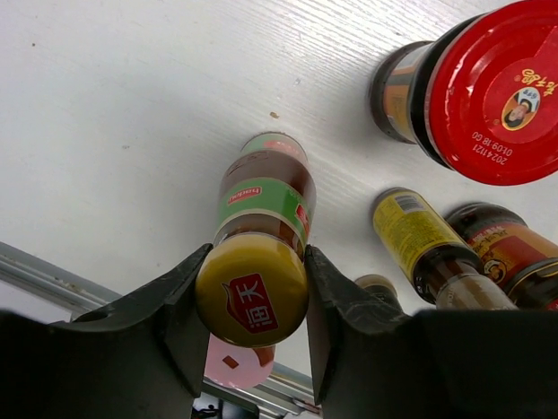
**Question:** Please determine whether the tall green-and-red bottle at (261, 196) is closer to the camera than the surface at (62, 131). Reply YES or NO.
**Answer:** YES.

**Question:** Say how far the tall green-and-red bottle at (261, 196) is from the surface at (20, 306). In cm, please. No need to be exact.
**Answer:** Approximately 32 cm.

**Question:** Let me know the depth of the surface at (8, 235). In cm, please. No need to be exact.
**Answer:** It's 31 cm away.

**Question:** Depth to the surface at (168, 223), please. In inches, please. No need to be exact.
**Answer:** Depth: 12 in.

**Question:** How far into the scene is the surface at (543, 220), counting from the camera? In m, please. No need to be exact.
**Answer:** 0.28 m.

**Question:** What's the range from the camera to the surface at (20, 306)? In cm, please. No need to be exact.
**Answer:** 33 cm from the camera.

